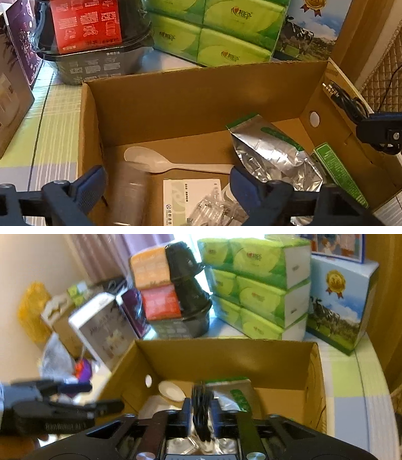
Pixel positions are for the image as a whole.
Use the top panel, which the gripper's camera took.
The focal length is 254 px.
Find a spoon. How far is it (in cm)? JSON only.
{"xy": [153, 159], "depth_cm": 33.6}
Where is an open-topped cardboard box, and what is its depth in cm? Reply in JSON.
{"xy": [201, 103], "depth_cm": 31.5}
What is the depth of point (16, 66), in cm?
33.4
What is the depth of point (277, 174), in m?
0.268
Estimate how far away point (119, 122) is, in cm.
31.4
